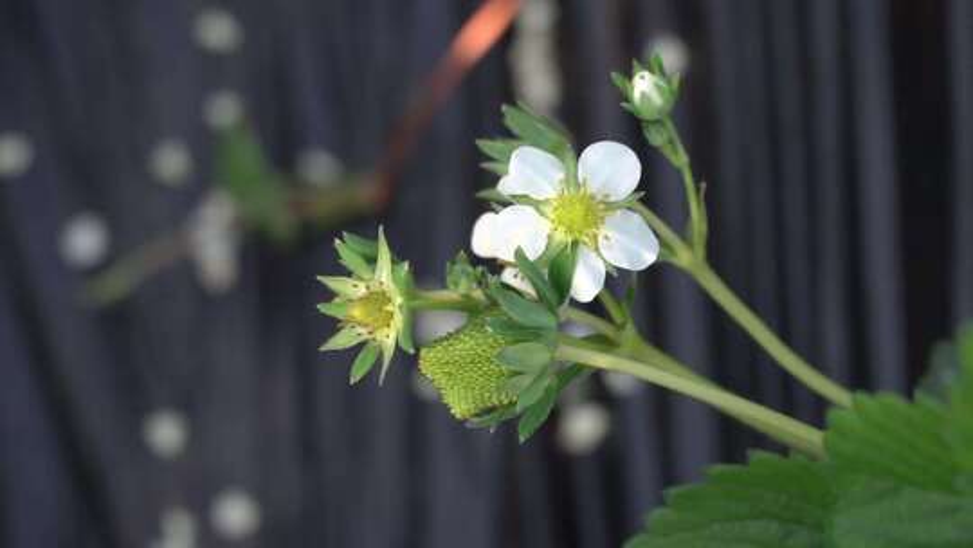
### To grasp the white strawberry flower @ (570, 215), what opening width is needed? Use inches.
About 1.0 in, judging by the image.

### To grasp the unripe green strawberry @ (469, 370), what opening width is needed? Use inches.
About 0.5 in, judging by the image.

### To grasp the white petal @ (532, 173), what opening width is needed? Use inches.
About 0.4 in, judging by the image.

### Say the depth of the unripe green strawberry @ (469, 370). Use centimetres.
Approximately 29.1 cm.

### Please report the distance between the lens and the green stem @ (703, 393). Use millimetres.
287 mm or so.

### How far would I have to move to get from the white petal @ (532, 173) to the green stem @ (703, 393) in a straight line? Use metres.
The distance is about 0.048 m.

